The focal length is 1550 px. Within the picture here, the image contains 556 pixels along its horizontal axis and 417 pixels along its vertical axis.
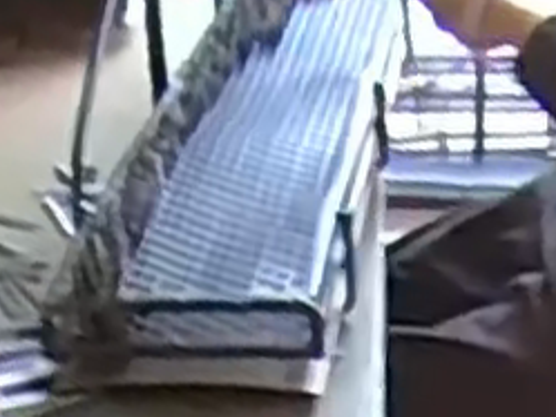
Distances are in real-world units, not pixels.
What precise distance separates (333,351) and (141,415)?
0.106m

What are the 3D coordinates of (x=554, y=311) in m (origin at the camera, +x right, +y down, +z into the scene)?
(0.180, 0.067, 1.001)

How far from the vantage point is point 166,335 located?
33.00 inches

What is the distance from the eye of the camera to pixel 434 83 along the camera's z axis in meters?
2.750

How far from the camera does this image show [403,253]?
1.262m

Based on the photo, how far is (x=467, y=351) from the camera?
107.0 cm

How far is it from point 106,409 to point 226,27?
44.2cm

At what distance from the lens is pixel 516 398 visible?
1098mm

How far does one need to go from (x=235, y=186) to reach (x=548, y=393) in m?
0.270

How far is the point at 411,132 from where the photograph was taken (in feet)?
9.626

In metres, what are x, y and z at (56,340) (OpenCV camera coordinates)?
(-0.119, 0.071, 0.855)

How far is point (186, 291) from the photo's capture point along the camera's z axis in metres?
0.838

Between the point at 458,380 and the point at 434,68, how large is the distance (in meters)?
1.648

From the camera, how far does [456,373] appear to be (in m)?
1.095

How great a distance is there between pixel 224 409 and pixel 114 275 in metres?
0.093

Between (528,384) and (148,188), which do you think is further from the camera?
(528,384)

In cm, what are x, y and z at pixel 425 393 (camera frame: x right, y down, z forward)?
(10.7, 13.5, 113.1)

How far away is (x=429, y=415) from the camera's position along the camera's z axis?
1.145 m

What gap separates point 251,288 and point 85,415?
0.109m
